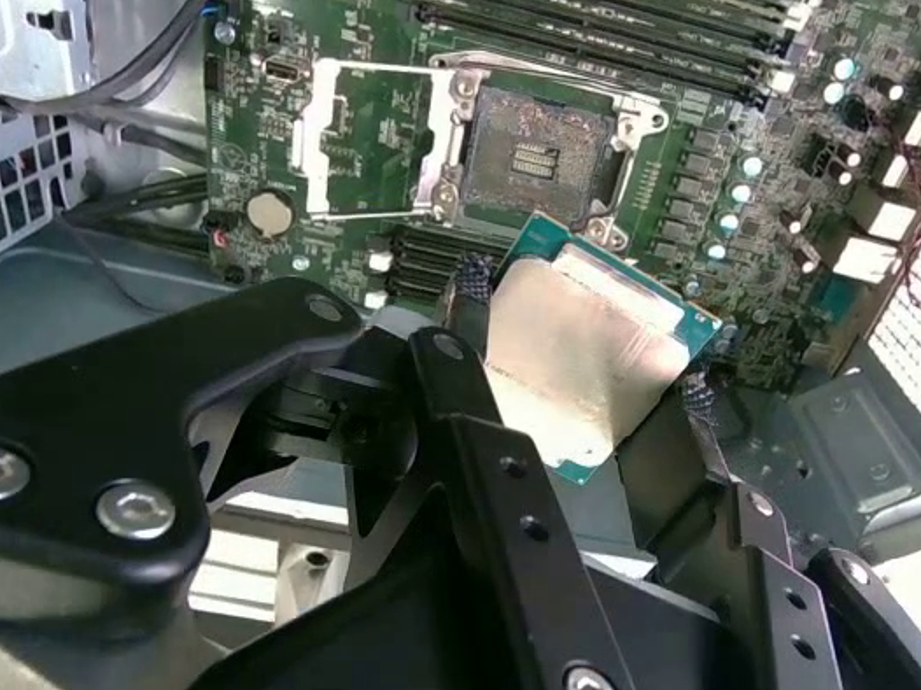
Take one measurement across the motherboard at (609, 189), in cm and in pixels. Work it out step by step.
Real span ≈ 29.2 cm
Edge pixels: (210, 189), (857, 189)
Span in pixels = 857 − 210 = 647 px
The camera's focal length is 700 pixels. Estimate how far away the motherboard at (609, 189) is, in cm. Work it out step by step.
Distance from the camera = focal length × real span / span in pixels = 700 × 29.2 / 647 = 31.6 cm
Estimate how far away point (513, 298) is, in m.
0.138
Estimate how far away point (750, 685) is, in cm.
7.8
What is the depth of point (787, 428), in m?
0.316
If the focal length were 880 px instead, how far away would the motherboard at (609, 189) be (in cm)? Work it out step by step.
Distance from the camera = focal length × real span / span in pixels = 880 × 29.2 / 647 = 39.7 cm
